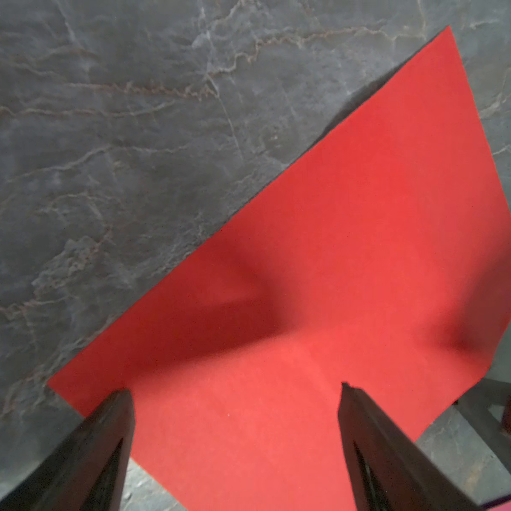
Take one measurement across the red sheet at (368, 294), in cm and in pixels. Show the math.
Actual size ≈ 20.7 cm
Edges: (159, 481), (498, 179)
Size in the image = √((498 − 159)² + (481 − 179)²) = 454 px
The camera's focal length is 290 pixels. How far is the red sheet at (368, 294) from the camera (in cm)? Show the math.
Distance from the camera = focal length × actual size / size in the image = 290 × 20.7 / 454 = 13.2 cm
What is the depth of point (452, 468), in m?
0.165
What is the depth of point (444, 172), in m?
0.137
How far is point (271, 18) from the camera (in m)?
0.100
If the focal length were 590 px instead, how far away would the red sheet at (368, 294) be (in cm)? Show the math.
Distance from the camera = focal length × actual size / size in the image = 590 × 20.7 / 454 = 26.9 cm
